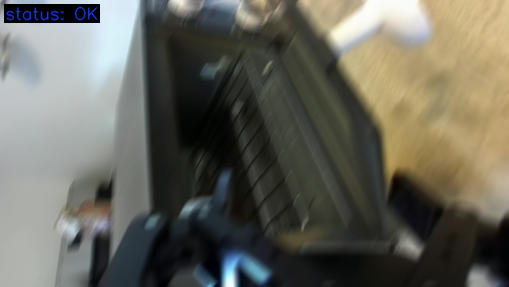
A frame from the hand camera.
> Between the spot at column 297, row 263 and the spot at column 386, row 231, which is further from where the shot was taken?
the spot at column 386, row 231
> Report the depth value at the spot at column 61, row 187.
204 cm
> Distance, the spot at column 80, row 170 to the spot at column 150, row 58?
208 cm
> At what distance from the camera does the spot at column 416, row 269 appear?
8 cm
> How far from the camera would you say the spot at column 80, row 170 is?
202 cm
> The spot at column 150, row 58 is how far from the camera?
29 cm
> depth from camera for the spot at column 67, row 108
167 cm
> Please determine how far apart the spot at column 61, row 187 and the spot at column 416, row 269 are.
243 cm
